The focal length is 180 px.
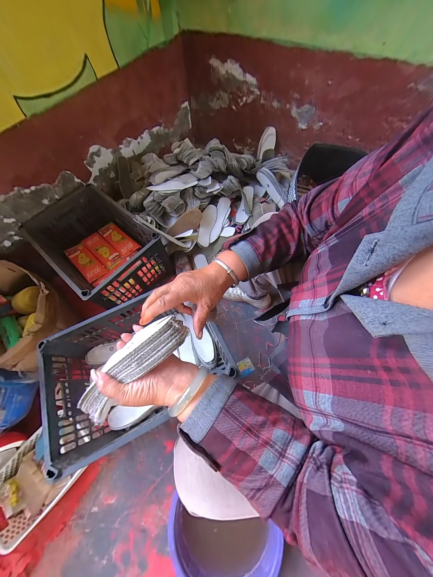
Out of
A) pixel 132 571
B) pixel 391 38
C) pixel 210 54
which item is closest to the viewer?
pixel 132 571

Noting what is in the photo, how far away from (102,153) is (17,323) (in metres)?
0.855

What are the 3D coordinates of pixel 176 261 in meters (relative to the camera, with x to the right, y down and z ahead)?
(-0.192, -0.129, 0.877)

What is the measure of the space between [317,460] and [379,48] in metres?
1.277

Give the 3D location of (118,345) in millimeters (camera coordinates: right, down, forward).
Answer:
(-161, 93, 304)

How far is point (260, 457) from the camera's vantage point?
0.709ft

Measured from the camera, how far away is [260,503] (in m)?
0.207

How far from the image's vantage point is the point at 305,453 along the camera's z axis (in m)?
0.216

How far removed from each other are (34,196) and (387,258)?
3.686 feet

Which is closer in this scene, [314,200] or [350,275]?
[350,275]

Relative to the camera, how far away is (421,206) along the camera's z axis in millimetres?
136

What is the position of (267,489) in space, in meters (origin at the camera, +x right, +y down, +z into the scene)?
(0.056, 0.221, 0.203)

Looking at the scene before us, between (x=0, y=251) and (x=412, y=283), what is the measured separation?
3.849 feet

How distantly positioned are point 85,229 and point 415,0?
1484 mm

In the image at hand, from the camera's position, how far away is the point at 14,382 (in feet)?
1.936

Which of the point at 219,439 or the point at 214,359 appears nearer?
the point at 219,439

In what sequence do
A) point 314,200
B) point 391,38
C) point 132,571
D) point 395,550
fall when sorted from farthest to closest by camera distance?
1. point 391,38
2. point 132,571
3. point 314,200
4. point 395,550

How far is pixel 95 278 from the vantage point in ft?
2.770

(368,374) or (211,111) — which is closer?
(368,374)

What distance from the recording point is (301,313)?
0.843 ft

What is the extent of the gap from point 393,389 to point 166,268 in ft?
2.734

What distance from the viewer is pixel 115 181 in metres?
0.990

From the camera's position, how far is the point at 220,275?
0.292 m
